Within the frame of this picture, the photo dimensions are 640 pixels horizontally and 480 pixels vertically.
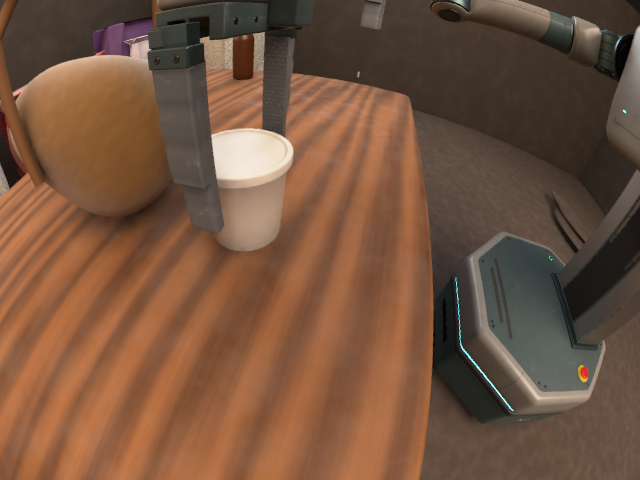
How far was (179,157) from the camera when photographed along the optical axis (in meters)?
0.139

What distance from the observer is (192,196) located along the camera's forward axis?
6.52 inches

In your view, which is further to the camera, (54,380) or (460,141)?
(460,141)

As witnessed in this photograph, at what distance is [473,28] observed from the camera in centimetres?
155.7

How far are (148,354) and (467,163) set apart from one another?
1936mm

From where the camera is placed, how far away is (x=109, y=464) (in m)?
0.109

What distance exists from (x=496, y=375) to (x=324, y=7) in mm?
2668

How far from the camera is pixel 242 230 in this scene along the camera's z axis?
24.3cm

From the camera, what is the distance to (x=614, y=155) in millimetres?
1481

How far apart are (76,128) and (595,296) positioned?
0.974 meters

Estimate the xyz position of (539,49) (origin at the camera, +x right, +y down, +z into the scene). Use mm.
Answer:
(1941, -1685, 1433)

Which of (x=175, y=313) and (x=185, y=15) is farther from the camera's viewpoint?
(x=175, y=313)

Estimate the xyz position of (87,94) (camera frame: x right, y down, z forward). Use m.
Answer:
(-0.200, -0.125, 0.150)

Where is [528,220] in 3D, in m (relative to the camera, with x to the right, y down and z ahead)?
(1.216, -0.114, 1.271)

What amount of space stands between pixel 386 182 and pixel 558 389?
0.612m

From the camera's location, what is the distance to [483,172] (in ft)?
5.163

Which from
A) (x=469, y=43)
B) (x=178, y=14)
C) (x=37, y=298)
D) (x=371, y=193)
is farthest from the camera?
(x=469, y=43)

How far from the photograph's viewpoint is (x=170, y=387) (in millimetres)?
167

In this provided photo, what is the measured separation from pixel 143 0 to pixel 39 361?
293.1cm

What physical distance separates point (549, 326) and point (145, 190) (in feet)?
2.796

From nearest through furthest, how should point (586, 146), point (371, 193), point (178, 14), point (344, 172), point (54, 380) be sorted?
1. point (178, 14)
2. point (54, 380)
3. point (371, 193)
4. point (344, 172)
5. point (586, 146)

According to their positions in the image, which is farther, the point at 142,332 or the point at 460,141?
the point at 460,141

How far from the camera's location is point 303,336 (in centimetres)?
21.4
